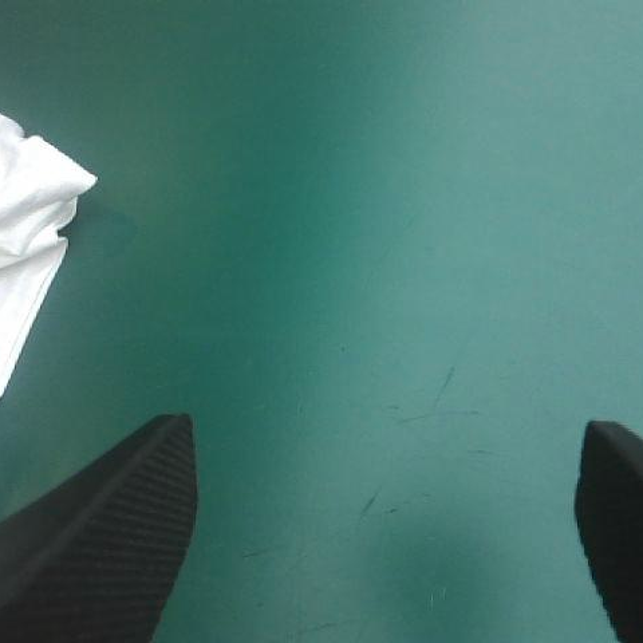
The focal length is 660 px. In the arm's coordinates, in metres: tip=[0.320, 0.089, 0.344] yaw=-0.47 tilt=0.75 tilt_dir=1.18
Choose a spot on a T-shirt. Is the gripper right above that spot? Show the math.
T-shirt: pixel (0, 215)
Where the gripper would land: (416, 527)
Error right in the picture ≈ -0.246 m
Error up in the picture ≈ 0.173 m
Picture right, in the arm's axes = (cos(yaw), sin(yaw)) = (cos(-0.47), sin(-0.47)) = (0.892, -0.453)
Picture up, in the arm's axes = (-sin(yaw), cos(yaw)) = (0.453, 0.892)
Move = error right × picture right + error up × picture up = -0.246 × (0.892, -0.453) + 0.173 × (0.453, 0.892) = (-0.141, 0.266) m
Target = tip + move = (0.320, 0.089) + (-0.141, 0.266) = (0.179, 0.355) m
Length of the move = √((-0.141)² + 0.266²) = 0.301 m
Lined up (within 0.02 m)? 0.301 ≥ 0.02, so no
